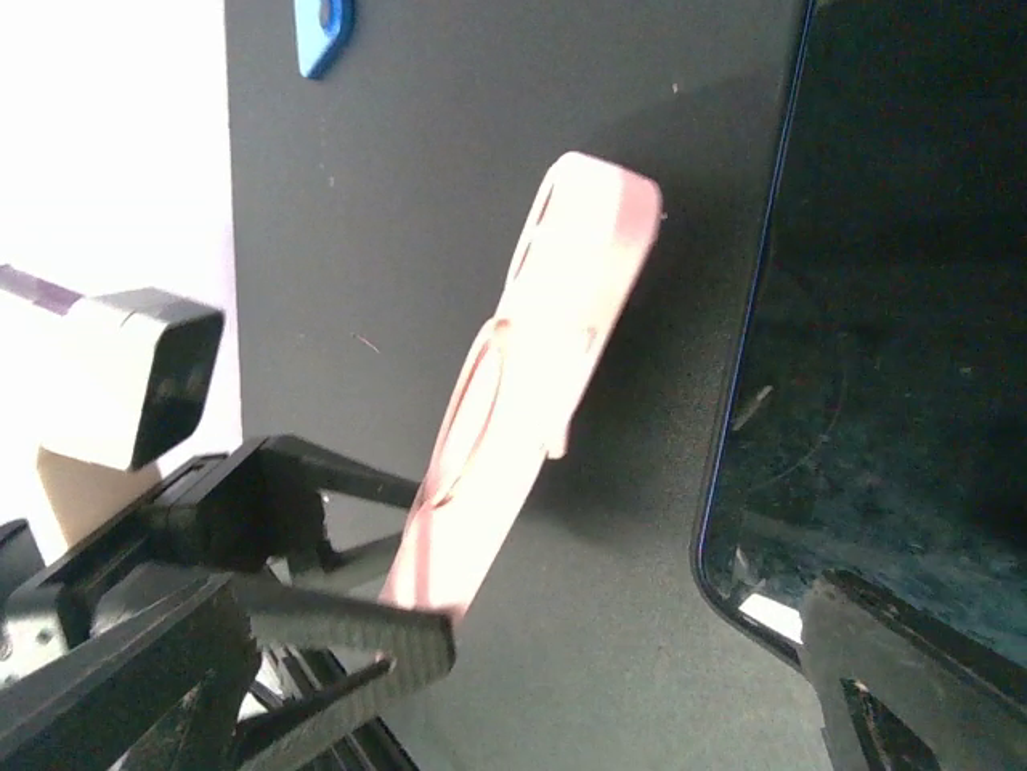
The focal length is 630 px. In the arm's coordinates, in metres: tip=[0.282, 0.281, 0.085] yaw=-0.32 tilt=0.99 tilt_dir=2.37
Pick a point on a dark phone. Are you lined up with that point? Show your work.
Dark phone: at (875, 322)
Where the gripper would land if lowered vertically: (773, 528)
Offset right in the picture ≈ 0.019 m
Offset up in the picture ≈ 0.043 m
Picture right, in the arm's axes = (cos(yaw), sin(yaw)) = (cos(-0.32), sin(-0.32)) = (0.949, -0.315)
Picture up, in the arm's axes = (-sin(yaw), cos(yaw)) = (0.315, 0.949)
Move = offset right × picture right + offset up × picture up = 0.019 × (0.949, -0.315) + 0.043 × (0.315, 0.949) = (0.032, 0.035) m
Goal = tip + move = (0.282, 0.281) + (0.032, 0.035) = (0.314, 0.316) m
Length of the move = √(0.032² + 0.035²) = 0.047 m
Lined up (within 0.02 m)? 0.047 ≥ 0.02, so no
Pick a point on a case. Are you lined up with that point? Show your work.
Case: at (554, 322)
Where the gripper would land if lowered vertically: (773, 528)
Offset right in the picture ≈ -0.031 m
Offset up in the picture ≈ 0.043 m
Picture right, in the arm's axes = (cos(yaw), sin(yaw)) = (cos(-0.32), sin(-0.32)) = (0.949, -0.315)
Picture up, in the arm's axes = (-sin(yaw), cos(yaw)) = (0.315, 0.949)
Move = offset right × picture right + offset up × picture up = -0.031 × (0.949, -0.315) + 0.043 × (0.315, 0.949) = (-0.016, 0.051) m
Goal = tip + move = (0.282, 0.281) + (-0.016, 0.051) = (0.266, 0.332) m
Length of the move = √((-0.016)² + 0.051²) = 0.053 m
Lined up (within 0.02 m)? 0.053 ≥ 0.02, so no
